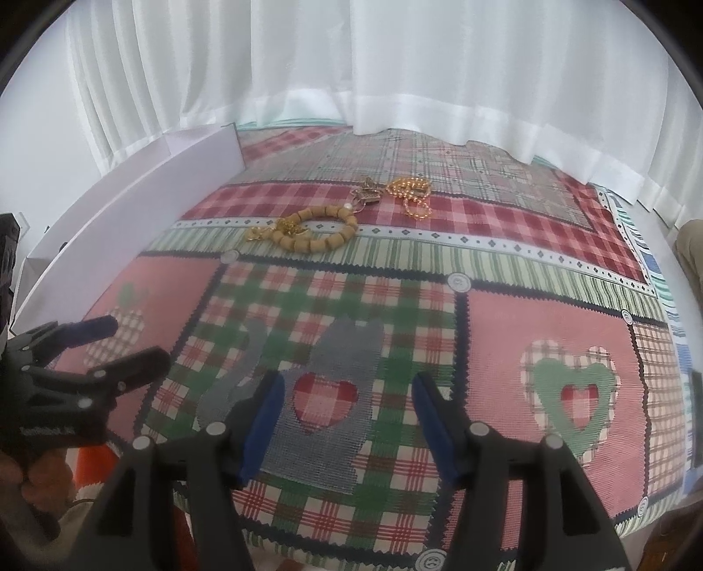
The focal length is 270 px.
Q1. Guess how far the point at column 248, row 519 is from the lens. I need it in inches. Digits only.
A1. 5.2

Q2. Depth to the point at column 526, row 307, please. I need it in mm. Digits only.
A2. 217

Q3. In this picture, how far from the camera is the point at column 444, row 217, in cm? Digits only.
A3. 30.3

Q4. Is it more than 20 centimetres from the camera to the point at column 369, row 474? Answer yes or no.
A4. no

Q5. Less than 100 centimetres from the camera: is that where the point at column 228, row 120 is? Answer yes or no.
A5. yes

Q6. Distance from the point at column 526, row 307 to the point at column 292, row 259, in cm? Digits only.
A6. 24.2

